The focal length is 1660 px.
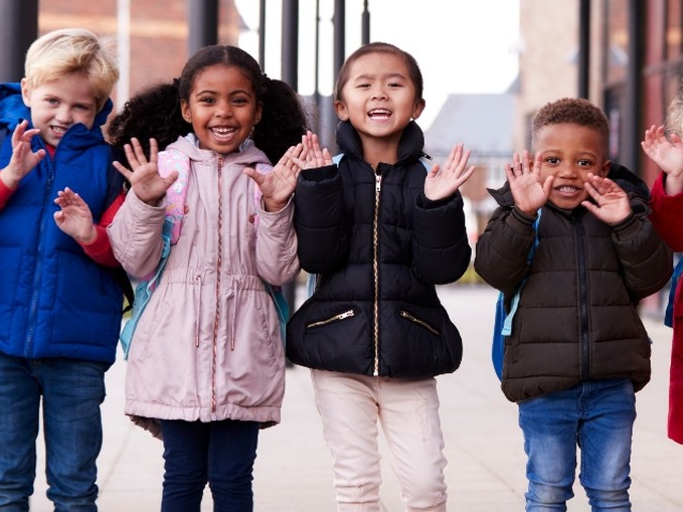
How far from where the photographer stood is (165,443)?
15.9 feet

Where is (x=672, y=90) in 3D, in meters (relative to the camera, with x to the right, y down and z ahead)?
(3.63, -1.82, 18.10)

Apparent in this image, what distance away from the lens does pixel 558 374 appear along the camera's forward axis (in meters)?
4.65

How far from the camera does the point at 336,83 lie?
4984 mm

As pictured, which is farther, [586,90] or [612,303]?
[586,90]

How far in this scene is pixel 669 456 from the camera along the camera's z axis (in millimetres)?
8323

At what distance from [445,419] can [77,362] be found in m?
5.60

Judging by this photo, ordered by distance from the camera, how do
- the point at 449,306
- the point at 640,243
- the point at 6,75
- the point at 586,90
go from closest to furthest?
the point at 640,243 < the point at 6,75 < the point at 586,90 < the point at 449,306

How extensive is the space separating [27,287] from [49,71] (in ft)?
2.07

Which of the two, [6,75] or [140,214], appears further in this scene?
[6,75]

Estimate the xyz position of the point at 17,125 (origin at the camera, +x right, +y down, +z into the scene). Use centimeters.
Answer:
(-93, -38, 484)

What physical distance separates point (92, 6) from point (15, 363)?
33.3 meters

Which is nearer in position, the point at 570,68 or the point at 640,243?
the point at 640,243

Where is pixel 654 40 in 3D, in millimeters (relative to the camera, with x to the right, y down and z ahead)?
(3635, -2504, 19166)

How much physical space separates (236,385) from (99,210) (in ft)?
2.25

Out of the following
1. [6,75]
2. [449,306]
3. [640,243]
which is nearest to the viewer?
[640,243]

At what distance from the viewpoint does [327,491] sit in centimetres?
735

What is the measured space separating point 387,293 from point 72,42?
3.87 feet

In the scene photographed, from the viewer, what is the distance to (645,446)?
8.75m

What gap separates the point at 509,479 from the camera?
7.64m

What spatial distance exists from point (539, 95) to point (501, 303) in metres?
52.1

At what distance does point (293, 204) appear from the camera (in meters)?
4.76

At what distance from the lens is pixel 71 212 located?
4710mm
